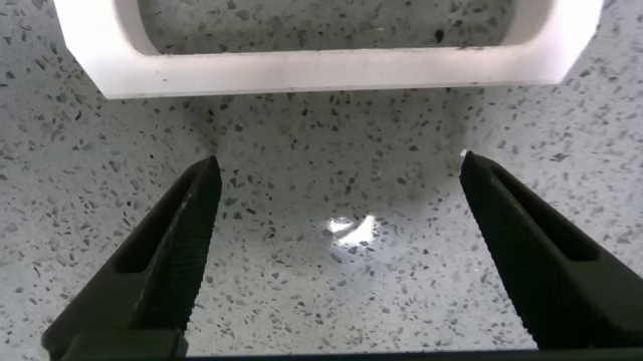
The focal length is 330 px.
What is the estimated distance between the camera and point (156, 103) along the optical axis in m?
0.122

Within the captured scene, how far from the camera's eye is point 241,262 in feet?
0.467

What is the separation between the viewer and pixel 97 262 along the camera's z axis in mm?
139

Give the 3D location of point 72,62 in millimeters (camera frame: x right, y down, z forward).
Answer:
(-88, -42, 116)

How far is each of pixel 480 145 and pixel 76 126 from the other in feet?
0.524

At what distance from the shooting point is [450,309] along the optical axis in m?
0.156

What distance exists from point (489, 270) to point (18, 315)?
8.46 inches

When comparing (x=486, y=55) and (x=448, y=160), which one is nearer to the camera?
(x=486, y=55)

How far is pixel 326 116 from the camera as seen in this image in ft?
0.416

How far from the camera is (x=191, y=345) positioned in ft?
0.502

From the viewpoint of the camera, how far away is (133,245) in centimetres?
7.8

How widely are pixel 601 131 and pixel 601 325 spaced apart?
0.110 m

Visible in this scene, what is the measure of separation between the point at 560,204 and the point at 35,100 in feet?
0.715

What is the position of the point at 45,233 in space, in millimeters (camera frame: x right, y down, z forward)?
(-112, 22, 134)

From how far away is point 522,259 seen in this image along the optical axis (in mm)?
84

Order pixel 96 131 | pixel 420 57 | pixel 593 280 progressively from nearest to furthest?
pixel 593 280, pixel 420 57, pixel 96 131

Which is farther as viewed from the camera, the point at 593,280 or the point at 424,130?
the point at 424,130

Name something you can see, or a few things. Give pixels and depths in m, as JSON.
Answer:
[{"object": "white handle", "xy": [332, 69], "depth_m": 0.091}]
